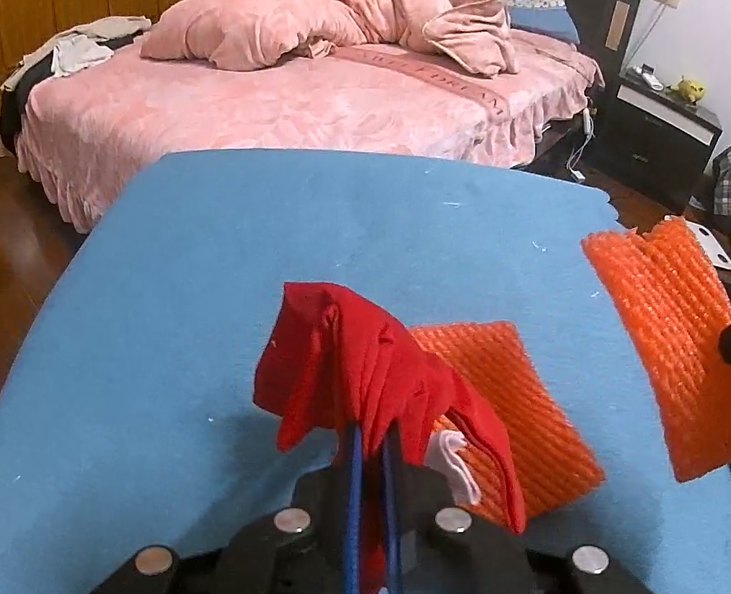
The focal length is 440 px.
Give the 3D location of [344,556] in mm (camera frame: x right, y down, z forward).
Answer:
(-4, 46, 69)

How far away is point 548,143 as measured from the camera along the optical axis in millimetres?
1280

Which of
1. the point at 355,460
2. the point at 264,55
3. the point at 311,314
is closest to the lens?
the point at 355,460

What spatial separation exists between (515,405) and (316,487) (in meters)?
0.21

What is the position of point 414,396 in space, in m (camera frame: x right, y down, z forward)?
(0.015, 0.029, 0.128)

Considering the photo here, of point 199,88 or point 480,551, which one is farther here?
point 199,88

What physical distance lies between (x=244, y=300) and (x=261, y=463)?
0.451ft

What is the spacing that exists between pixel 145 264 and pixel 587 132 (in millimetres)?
1756

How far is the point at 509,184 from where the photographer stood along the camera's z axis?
50.6 cm

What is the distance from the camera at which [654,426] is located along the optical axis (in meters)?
0.27

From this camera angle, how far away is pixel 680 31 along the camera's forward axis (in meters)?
1.41

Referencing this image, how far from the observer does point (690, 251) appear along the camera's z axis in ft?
0.60

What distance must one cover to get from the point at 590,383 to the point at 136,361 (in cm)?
33.6

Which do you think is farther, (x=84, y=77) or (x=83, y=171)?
(x=84, y=77)

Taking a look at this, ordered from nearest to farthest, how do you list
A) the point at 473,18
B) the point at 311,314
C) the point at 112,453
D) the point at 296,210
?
the point at 311,314, the point at 112,453, the point at 296,210, the point at 473,18

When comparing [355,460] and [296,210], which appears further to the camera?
[296,210]

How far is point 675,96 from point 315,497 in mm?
2166

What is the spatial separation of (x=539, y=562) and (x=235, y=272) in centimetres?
33.1

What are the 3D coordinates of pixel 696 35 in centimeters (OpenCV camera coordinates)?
(153.3, -127.0, 136.4)

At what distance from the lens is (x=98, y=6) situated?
2.05 meters

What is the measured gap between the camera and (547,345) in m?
0.33

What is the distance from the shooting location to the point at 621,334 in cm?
34.1

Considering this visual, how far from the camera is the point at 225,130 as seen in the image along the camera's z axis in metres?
0.65
